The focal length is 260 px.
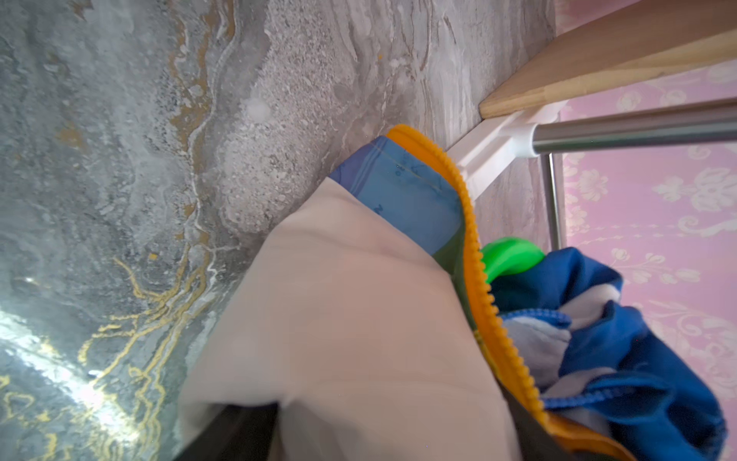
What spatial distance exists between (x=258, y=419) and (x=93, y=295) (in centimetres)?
11.1

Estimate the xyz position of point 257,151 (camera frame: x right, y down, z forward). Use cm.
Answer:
(-6.3, -3.9, 14.5)

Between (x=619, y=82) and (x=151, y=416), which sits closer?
(x=151, y=416)

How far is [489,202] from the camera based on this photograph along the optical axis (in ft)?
0.960

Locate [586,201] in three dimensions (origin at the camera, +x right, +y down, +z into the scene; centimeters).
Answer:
(36.6, -3.9, 43.4)

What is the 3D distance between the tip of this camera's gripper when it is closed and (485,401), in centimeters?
4.4

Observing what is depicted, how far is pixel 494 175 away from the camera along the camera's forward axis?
210 mm

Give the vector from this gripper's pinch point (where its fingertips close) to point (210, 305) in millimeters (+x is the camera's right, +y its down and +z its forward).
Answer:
(-88, -10, 47)

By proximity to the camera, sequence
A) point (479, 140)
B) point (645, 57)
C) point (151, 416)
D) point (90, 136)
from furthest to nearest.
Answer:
1. point (479, 140)
2. point (645, 57)
3. point (151, 416)
4. point (90, 136)

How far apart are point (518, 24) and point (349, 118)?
24.2cm

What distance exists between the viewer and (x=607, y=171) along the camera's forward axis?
0.395 meters

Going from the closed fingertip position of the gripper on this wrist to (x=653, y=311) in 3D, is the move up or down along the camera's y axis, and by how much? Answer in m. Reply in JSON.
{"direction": "down", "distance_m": 0.085}

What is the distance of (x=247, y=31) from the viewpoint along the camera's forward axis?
0.135 metres

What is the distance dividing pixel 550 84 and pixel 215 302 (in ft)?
0.904

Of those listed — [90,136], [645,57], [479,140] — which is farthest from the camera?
[479,140]

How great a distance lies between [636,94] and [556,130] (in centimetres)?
25.9

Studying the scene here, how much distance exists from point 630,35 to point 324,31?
0.230 metres

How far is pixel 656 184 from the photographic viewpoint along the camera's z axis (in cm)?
36.0

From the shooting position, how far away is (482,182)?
202 mm

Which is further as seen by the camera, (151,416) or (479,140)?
(479,140)

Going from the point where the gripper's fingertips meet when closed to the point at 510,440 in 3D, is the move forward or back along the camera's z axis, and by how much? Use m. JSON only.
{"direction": "back", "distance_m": 0.037}

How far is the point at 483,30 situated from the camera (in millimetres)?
244

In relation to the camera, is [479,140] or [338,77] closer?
[338,77]

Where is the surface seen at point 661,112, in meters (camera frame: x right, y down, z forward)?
(0.173, -0.062, 0.152)

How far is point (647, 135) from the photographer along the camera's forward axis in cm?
15.5

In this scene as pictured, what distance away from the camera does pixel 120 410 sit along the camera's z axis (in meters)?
0.125

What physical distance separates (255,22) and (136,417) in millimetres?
198
